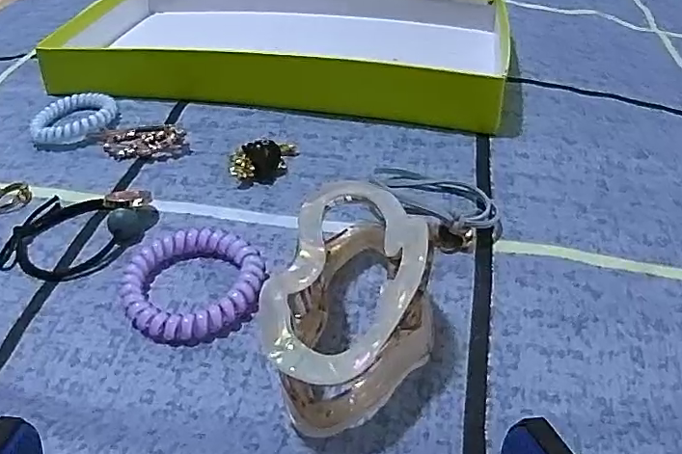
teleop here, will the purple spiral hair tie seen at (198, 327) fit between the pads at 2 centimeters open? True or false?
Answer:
False
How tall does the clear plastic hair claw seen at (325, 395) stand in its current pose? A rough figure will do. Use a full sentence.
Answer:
The clear plastic hair claw seen at (325, 395) rises 3 centimeters from the table.
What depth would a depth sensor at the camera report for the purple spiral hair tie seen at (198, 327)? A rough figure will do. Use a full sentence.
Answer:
The range from the camera to the purple spiral hair tie seen at (198, 327) is 20 centimeters.
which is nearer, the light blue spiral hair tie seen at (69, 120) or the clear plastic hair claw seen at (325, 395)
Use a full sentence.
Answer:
Of the light blue spiral hair tie seen at (69, 120) and the clear plastic hair claw seen at (325, 395), the camera is closer to the clear plastic hair claw.
